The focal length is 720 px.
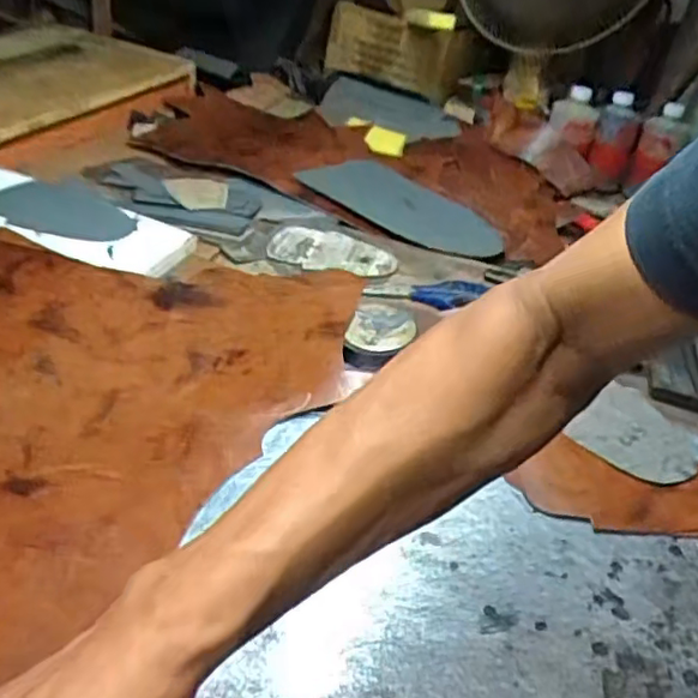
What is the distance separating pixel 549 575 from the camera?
18.76 inches

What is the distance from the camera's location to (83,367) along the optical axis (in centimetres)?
58.9

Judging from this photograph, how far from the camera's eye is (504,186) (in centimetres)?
105.7

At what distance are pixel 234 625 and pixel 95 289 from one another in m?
0.452

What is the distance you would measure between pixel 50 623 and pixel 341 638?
0.165m

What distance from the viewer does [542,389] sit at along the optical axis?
0.344m

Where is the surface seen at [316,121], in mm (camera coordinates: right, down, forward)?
(-57, -391, 1237)

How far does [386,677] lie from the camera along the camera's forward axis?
406 millimetres

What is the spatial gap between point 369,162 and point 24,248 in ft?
1.860

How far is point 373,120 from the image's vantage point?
1260 millimetres

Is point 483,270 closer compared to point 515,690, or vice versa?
point 515,690

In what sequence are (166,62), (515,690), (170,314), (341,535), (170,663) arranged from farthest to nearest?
(166,62) → (170,314) → (515,690) → (341,535) → (170,663)

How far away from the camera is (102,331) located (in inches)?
24.73

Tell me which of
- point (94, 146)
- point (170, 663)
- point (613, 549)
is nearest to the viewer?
point (170, 663)

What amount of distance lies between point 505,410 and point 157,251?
0.527 m

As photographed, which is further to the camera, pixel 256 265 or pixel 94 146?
pixel 94 146

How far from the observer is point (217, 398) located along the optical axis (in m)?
0.593

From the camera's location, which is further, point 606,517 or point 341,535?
point 606,517

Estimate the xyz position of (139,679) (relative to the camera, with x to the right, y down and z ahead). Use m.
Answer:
(-0.079, 0.125, 0.273)

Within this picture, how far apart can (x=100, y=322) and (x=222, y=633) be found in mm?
414

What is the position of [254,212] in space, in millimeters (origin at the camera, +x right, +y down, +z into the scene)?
(-120, -174, 918)

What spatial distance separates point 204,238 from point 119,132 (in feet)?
1.090

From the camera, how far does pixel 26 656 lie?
1.275ft
